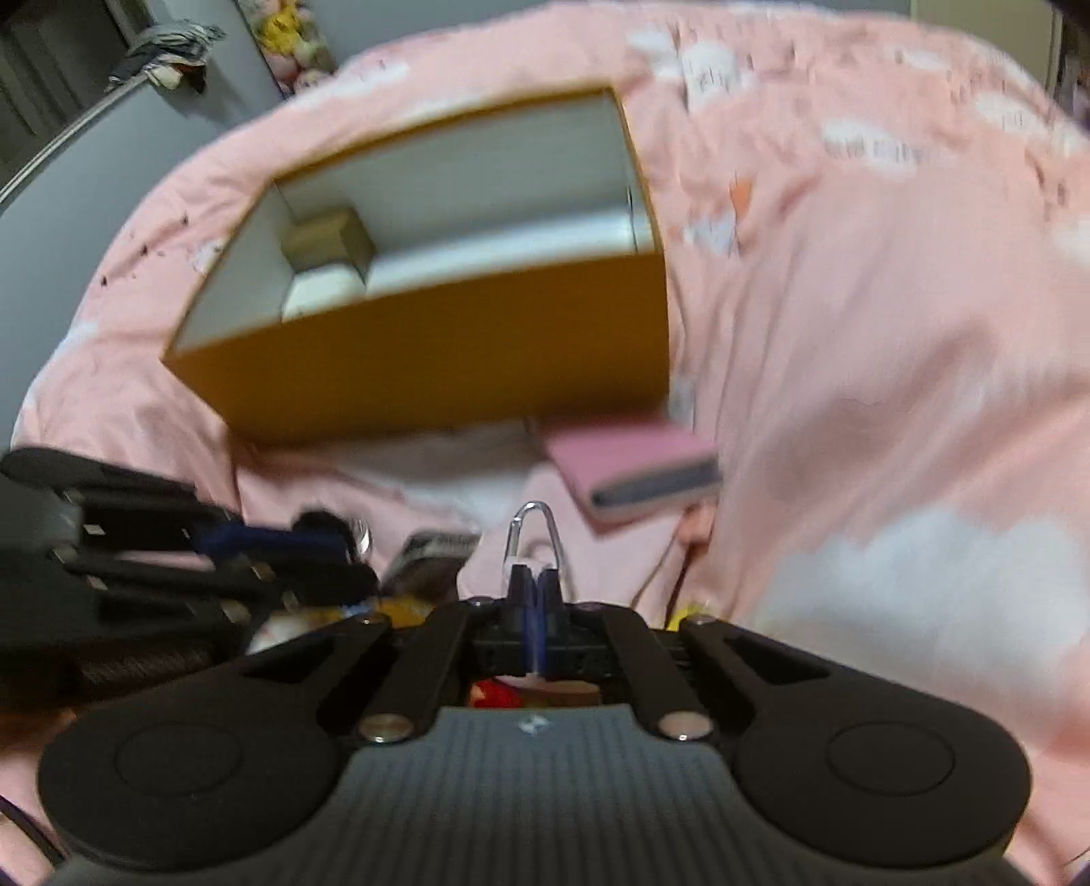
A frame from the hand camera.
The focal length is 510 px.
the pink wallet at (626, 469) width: 3.0 inches.
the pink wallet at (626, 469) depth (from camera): 9.4 inches.
